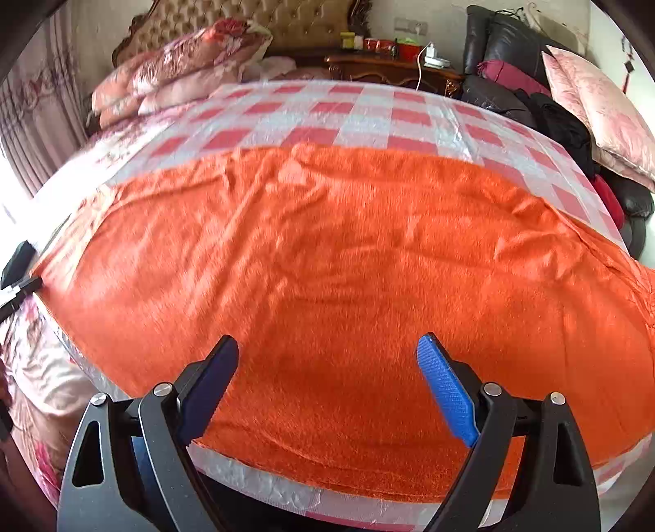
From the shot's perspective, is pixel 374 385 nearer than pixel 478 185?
Yes

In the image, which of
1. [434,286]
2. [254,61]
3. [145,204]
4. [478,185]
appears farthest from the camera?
[254,61]

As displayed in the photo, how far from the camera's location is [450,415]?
74 millimetres

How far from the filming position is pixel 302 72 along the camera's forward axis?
99.0 centimetres

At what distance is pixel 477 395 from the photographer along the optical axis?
0.216ft

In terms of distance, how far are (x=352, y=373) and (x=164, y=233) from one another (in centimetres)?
18.4

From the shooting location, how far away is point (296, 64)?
105.3cm

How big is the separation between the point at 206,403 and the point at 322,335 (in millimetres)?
70

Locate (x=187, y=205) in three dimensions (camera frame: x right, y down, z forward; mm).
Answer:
(-128, -60, 196)

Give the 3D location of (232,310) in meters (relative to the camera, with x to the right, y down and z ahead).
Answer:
(-0.057, 0.023, 0.139)

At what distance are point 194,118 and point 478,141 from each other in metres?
0.469

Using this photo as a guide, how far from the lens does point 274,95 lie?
14.84 inches

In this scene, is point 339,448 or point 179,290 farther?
point 179,290

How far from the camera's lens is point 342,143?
249 millimetres

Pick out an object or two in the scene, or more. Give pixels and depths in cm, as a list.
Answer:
- red-and-white checked plastic sheet (360,127): 27.3 cm

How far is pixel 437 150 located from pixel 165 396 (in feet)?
1.007

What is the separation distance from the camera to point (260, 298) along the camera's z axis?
0.466 feet

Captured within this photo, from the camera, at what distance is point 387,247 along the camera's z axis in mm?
157
